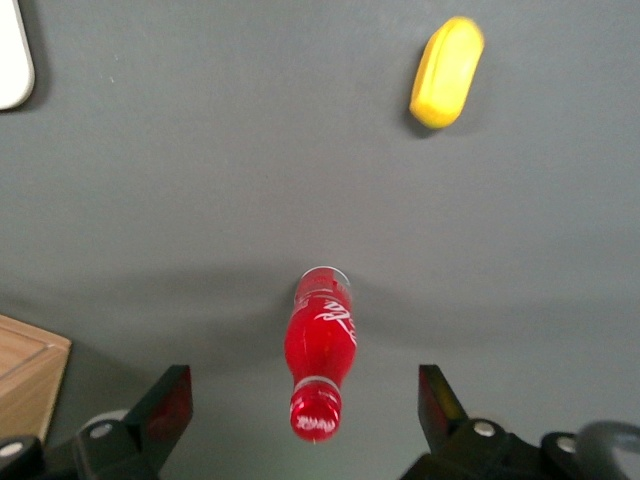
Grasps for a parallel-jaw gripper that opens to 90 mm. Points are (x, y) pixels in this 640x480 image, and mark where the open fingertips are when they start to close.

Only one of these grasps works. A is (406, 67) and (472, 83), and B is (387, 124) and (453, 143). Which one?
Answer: A

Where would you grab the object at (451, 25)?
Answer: [[404, 67], [471, 88]]

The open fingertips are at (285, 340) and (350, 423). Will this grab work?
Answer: Yes

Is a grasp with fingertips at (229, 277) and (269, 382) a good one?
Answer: No

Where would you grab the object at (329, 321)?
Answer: [[255, 372], [375, 366]]

